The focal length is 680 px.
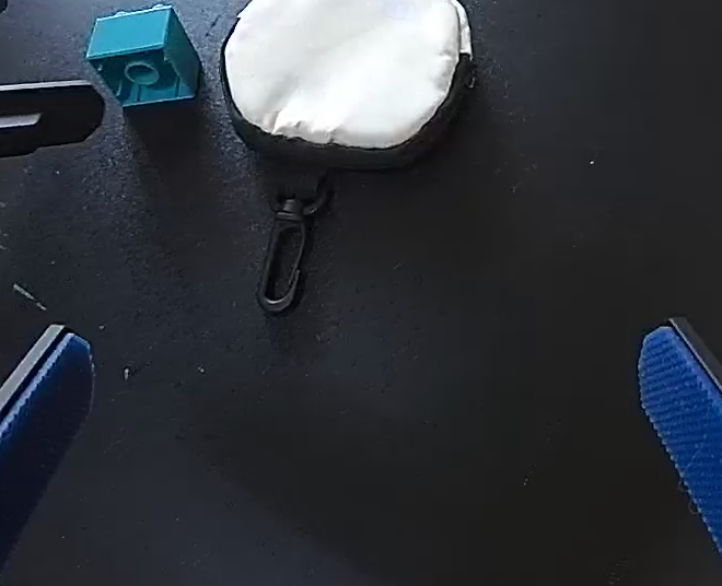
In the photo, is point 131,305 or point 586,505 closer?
point 586,505

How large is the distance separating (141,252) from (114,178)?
0.107ft

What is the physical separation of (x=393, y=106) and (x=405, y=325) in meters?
0.07

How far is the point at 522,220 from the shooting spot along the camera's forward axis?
0.20 m

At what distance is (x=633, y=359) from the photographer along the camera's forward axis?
7.11 inches

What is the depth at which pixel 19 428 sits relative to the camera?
0.290 ft

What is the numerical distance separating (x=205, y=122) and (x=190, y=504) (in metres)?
0.13

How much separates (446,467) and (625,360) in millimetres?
58

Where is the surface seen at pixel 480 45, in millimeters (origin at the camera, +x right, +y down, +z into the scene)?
(42, -85, 221)

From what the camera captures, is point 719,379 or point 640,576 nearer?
point 719,379

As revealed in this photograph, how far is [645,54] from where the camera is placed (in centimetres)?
21.0

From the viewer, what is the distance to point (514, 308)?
0.627 feet

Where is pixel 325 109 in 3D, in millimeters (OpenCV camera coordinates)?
(-11, -56, 203)

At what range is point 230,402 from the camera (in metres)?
0.20

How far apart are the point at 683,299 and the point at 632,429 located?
0.04 meters

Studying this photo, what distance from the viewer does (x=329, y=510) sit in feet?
0.60

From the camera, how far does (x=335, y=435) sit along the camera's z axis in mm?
188

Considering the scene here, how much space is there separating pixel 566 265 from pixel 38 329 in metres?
0.17

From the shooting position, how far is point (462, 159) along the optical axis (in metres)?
0.21

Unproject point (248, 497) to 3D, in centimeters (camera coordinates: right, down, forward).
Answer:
(-3.1, 6.0, 18.6)

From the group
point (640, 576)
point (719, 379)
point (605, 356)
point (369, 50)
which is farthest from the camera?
point (369, 50)

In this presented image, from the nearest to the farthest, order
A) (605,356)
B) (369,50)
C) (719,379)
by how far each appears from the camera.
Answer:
(719,379), (605,356), (369,50)

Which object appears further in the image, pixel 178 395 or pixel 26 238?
pixel 26 238
